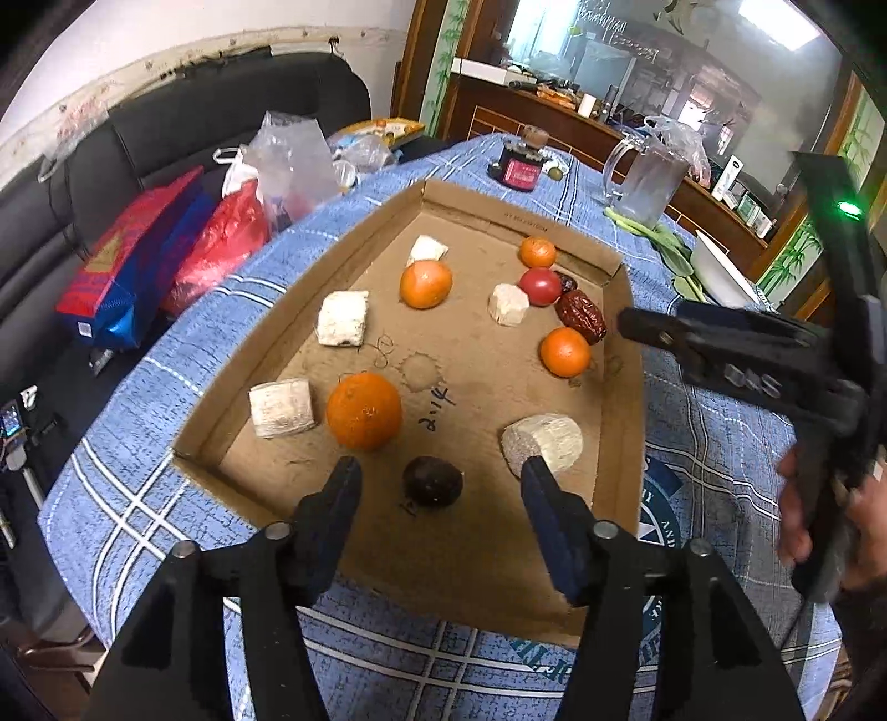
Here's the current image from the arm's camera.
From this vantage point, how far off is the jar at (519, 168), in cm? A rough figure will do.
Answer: Roughly 37 centimeters.
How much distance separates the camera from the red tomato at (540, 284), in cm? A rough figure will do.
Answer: Roughly 24 centimeters.
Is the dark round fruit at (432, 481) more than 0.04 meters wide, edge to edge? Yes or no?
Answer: No.
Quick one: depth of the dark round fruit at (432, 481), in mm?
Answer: Roughly 141 millimeters.
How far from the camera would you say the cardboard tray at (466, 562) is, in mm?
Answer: Roughly 141 millimeters.
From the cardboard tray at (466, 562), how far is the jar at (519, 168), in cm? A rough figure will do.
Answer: Roughly 43 centimeters.
